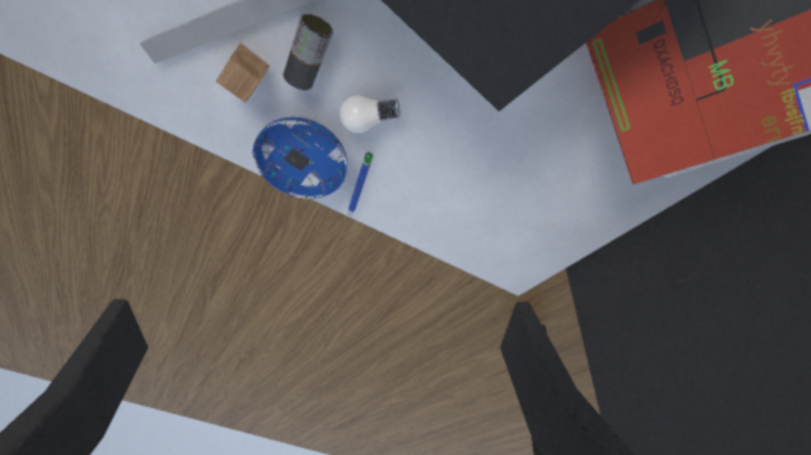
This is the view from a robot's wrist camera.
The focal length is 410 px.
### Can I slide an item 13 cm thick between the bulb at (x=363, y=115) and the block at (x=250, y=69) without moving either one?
nope

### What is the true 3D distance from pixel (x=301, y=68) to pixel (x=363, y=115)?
6 cm

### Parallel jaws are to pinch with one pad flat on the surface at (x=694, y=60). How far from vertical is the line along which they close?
38 deg

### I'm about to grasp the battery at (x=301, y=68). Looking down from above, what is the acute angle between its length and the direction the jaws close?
68 deg

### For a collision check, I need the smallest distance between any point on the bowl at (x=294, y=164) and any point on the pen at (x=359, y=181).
2 cm

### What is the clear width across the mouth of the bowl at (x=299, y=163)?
9 cm

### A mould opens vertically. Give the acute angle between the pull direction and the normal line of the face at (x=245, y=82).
1 deg

